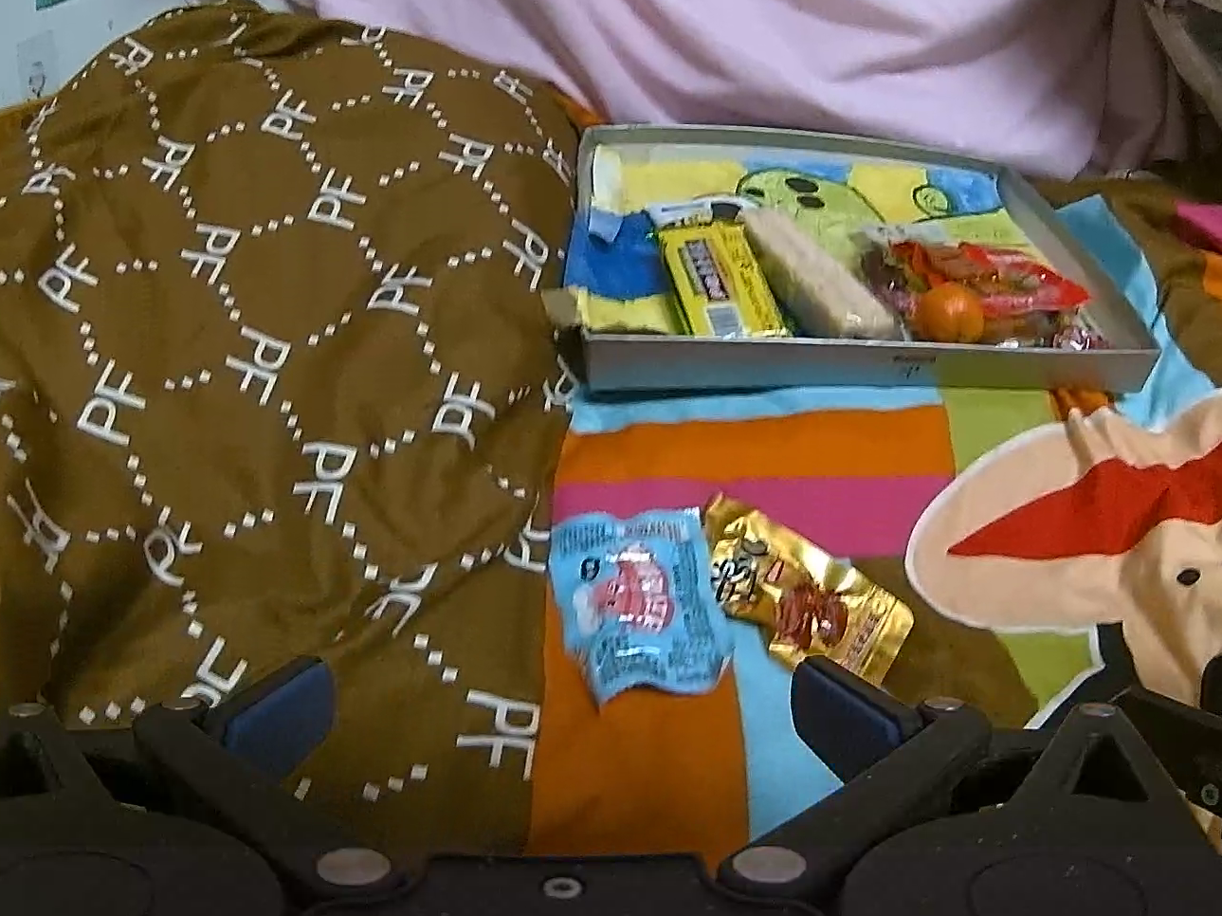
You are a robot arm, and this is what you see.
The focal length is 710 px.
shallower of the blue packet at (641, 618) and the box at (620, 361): blue packet
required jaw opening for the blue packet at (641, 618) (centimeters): 5.9
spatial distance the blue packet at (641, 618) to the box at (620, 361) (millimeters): 136
